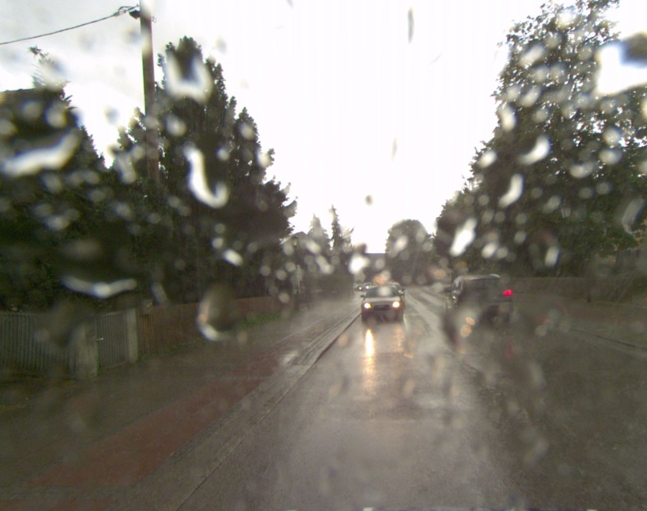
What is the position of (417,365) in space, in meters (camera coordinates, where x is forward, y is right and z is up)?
(8.38, 1.88, -2.18)

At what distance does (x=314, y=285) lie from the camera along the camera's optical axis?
41.3 meters

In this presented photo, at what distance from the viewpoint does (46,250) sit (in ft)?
26.0

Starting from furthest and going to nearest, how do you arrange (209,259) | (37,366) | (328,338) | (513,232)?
(513,232)
(209,259)
(328,338)
(37,366)

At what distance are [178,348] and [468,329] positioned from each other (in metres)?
8.24

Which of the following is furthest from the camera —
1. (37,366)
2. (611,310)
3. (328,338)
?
(611,310)

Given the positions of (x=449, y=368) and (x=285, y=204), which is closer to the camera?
(x=449, y=368)

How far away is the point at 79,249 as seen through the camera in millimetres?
8046

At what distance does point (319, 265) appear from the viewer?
47.6 meters

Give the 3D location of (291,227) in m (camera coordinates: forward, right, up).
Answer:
(17.05, -1.08, 1.02)

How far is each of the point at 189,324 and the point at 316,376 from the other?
495 centimetres

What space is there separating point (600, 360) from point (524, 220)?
58.3ft

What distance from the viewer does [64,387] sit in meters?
7.37

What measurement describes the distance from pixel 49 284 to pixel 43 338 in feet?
3.31

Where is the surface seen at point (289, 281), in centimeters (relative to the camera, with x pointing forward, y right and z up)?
(2246, -160, -135)

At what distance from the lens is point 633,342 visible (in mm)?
8945

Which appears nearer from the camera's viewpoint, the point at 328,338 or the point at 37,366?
the point at 37,366

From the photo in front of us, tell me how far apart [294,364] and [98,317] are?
4.21m

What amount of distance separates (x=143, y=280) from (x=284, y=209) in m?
9.47

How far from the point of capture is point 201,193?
50.6 ft

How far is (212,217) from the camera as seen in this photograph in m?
15.6

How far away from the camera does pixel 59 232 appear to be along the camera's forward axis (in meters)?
8.06

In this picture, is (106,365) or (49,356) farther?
(49,356)
